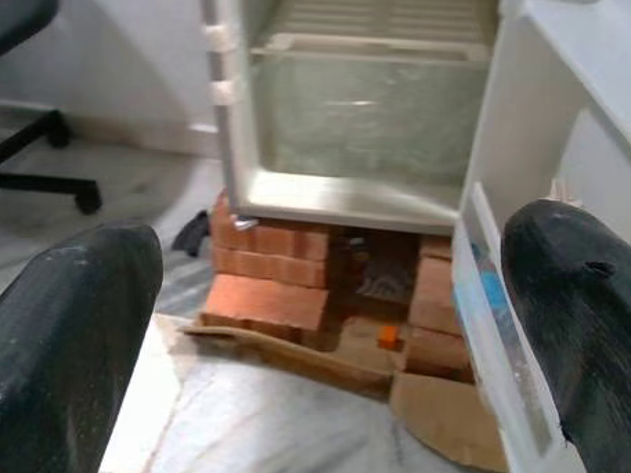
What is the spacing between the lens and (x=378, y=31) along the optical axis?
2.654 ft

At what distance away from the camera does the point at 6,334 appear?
0.06m

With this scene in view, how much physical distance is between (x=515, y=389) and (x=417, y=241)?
1.812 ft

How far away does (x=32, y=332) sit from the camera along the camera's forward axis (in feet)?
0.20

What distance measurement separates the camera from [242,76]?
805 mm

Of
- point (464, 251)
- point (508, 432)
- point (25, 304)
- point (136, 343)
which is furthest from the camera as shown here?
point (464, 251)

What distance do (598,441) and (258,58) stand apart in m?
0.81

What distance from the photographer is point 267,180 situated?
93.7 cm

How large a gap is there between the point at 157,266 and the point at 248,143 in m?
0.80

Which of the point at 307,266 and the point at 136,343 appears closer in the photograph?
the point at 136,343

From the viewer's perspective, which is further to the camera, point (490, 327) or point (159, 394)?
point (159, 394)

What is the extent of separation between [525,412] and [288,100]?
557 mm

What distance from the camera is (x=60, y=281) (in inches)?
2.71

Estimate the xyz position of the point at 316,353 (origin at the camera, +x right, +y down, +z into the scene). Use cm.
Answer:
(0.1, 18.5, 90.1)

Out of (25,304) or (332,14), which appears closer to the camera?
(25,304)

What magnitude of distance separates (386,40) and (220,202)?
0.38 metres

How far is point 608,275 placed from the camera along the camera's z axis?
72 mm

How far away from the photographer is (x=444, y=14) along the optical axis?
33.32 inches

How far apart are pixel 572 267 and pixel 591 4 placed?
589 millimetres

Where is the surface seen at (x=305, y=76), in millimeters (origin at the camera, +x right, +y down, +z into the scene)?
(-16, -241, 841)

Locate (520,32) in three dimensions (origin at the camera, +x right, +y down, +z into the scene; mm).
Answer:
(216, -215, 588)

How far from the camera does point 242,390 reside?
0.92 m

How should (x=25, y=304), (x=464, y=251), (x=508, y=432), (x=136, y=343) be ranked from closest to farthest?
(x=25, y=304)
(x=136, y=343)
(x=508, y=432)
(x=464, y=251)
